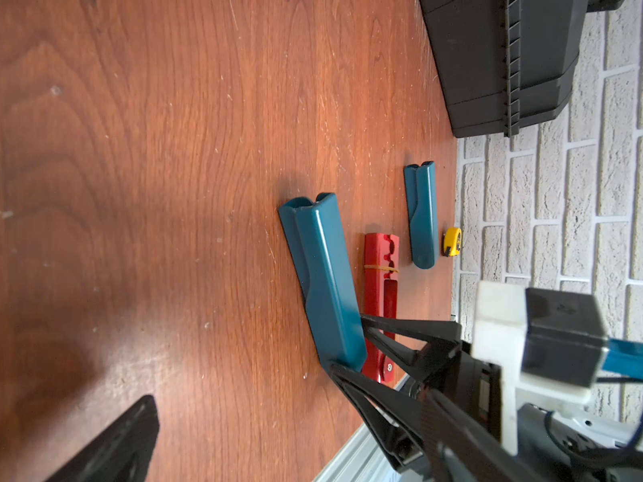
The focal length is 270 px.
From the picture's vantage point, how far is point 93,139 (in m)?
0.096

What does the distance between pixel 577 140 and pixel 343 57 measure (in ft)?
2.073

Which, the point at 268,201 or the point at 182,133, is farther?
the point at 268,201

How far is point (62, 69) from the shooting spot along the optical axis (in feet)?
0.289

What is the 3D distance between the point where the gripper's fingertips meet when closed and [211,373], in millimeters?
69

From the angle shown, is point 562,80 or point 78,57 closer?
point 78,57

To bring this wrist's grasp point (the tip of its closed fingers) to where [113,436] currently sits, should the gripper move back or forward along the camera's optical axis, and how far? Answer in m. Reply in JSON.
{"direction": "back", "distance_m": 0.027}

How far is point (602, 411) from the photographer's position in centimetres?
61.6

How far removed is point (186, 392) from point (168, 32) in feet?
0.529

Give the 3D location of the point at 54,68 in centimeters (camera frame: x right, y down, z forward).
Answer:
(-9.4, -5.7, 8.6)

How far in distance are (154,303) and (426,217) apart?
35.4 cm

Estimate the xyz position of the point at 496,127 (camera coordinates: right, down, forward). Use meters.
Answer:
(0.350, -0.215, 0.596)

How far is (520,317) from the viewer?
13.1cm

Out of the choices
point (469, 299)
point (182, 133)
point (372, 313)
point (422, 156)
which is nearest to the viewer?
point (182, 133)

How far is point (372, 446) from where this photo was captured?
0.309 meters

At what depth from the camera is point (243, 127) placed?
0.507ft

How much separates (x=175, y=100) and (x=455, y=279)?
2.545 ft

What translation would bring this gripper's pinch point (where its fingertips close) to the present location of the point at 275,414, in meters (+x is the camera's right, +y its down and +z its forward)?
(-0.022, 0.060, 0.089)

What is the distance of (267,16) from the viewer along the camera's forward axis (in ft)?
0.554

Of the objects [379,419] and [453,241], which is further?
[453,241]

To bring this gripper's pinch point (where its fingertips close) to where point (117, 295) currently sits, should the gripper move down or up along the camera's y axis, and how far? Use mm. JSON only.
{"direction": "up", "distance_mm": 32}

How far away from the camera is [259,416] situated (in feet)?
0.557

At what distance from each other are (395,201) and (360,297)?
0.137 metres

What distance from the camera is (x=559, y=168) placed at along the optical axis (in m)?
0.639

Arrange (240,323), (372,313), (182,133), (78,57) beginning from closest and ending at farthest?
(78,57)
(182,133)
(240,323)
(372,313)

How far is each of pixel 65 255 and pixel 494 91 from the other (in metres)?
0.643

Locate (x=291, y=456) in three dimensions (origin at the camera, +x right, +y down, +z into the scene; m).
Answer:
(-0.023, 0.151, 0.197)
